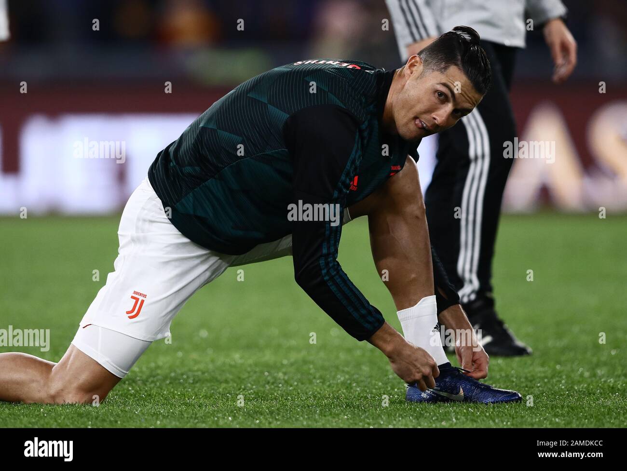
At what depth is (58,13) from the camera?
87.7 feet

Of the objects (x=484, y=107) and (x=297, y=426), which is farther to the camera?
(x=484, y=107)

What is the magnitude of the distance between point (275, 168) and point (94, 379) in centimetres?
87

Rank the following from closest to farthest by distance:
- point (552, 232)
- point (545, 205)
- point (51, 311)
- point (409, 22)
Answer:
1. point (409, 22)
2. point (51, 311)
3. point (552, 232)
4. point (545, 205)

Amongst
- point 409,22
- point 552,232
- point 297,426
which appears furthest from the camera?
point 552,232

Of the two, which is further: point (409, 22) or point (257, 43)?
point (257, 43)

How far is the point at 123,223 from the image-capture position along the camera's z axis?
222 inches

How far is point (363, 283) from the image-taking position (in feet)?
38.6

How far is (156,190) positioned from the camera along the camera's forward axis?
5562 mm

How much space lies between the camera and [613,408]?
17.0 ft

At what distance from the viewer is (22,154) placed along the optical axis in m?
21.0

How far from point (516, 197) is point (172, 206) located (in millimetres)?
16172

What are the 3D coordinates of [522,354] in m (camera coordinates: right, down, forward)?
(0.84, 0.48, 7.19)

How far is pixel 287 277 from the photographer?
41.5ft

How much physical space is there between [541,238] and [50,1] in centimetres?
1293

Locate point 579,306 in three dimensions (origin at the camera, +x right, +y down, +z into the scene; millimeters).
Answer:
(1442, 386, 9656)

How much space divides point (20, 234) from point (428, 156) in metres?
4.71

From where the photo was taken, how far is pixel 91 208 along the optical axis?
21422mm

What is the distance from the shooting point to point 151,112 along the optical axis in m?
21.8

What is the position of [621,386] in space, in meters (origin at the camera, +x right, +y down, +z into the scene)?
(1.02, 0.50, 5.91)

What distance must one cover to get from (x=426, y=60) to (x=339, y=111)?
0.30 metres

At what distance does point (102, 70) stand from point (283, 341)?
50.5 ft
